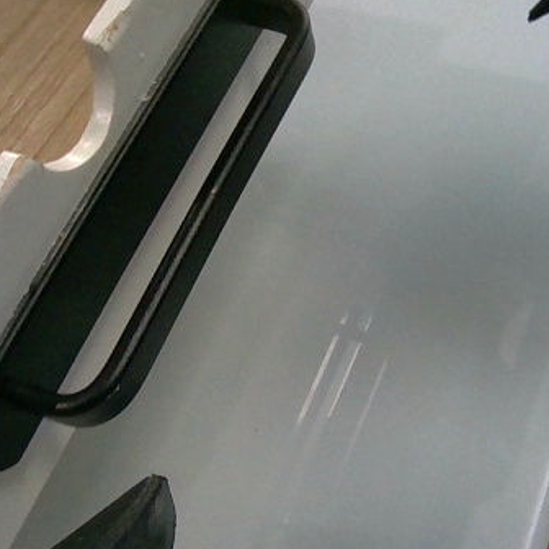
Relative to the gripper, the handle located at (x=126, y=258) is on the left.
